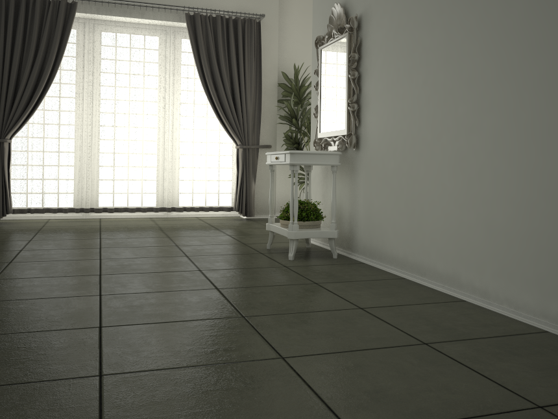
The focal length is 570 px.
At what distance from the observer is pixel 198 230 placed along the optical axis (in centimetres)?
607

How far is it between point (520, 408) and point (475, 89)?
5.73 feet

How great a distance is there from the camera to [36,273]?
3628 mm

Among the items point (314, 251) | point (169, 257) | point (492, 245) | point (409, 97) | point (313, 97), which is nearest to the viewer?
point (492, 245)

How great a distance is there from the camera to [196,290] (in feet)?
10.5

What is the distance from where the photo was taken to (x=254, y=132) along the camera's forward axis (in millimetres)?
7395

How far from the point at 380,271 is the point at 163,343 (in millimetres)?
1912

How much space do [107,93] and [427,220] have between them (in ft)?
15.9

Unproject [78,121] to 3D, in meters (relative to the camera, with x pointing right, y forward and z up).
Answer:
(-2.41, 6.90, 1.06)

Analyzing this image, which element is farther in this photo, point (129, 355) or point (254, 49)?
point (254, 49)

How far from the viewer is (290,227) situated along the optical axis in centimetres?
426

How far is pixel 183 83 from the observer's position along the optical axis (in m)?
7.18

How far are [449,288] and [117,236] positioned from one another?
3392mm

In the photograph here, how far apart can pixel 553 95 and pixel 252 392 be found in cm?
175

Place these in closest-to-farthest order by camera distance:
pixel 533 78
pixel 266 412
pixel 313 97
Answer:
pixel 266 412, pixel 533 78, pixel 313 97

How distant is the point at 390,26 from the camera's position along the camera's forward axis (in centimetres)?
376

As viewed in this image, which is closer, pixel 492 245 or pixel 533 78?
pixel 533 78

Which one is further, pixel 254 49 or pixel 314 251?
pixel 254 49

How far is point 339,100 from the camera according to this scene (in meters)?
4.45

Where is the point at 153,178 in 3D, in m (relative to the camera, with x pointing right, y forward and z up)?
(-1.57, 7.22, 0.39)

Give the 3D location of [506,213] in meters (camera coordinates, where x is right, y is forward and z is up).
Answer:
(1.09, 2.72, -0.02)

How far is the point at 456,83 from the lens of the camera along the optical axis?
307 centimetres

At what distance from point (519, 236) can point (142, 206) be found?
5.29 m
